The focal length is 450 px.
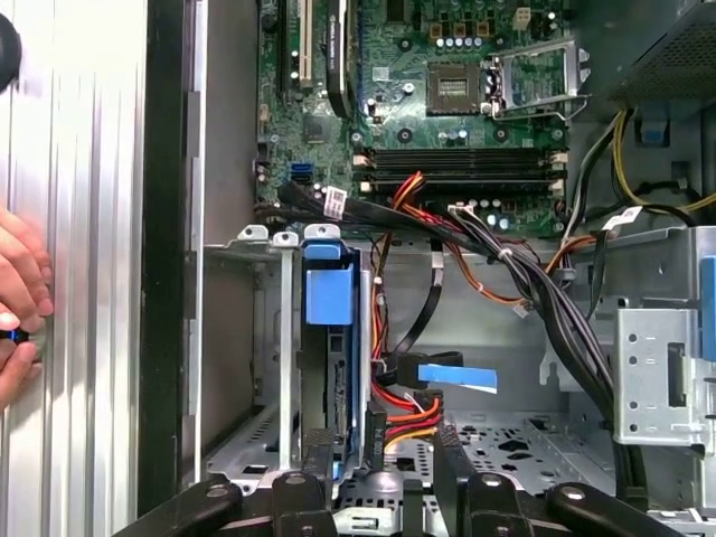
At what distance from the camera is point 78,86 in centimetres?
39.4

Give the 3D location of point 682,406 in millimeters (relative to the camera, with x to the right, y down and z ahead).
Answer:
(145, 59, 195)

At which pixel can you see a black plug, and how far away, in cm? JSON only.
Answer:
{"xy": [376, 431], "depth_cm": 18.1}

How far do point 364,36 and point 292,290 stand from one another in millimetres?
247

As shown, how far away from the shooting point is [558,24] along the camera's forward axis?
0.344 metres

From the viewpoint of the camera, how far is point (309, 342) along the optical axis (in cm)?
21.7

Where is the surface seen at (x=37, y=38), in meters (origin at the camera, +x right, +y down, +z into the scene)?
(-0.289, -0.213, 0.399)

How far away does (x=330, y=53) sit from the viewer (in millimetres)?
288

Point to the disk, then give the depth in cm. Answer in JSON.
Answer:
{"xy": [332, 337], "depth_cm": 21.7}

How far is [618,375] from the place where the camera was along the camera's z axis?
19.9 centimetres

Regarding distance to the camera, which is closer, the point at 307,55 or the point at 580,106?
the point at 580,106

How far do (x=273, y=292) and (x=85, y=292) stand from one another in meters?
0.171

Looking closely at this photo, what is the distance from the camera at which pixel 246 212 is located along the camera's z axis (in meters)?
0.336

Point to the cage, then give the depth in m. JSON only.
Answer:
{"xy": [264, 337], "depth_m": 0.368}

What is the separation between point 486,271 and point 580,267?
71mm

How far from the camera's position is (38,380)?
15.31 inches

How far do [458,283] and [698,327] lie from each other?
183 mm

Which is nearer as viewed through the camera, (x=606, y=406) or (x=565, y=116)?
(x=606, y=406)

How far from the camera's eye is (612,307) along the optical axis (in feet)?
0.877

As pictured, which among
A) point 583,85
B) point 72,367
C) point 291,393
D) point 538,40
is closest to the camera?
point 291,393
